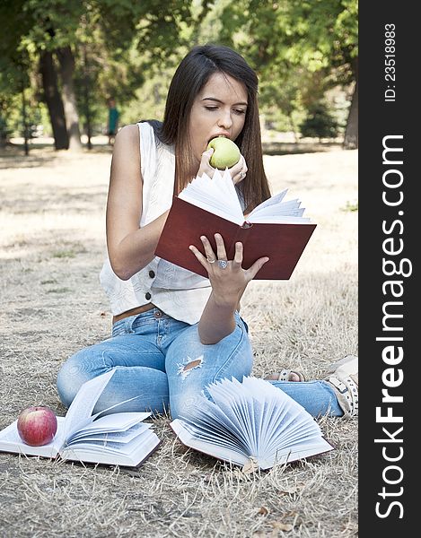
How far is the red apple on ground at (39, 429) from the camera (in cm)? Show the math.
Edges: (16, 426), (57, 426)
Actual size ≈ 13.3 cm
Size in the image = 57 − 16 = 41 px
Focal length ≈ 810 px
Depth = focal length × actual size / size in the image = 810 × 13.3 / 41 = 262.8 cm
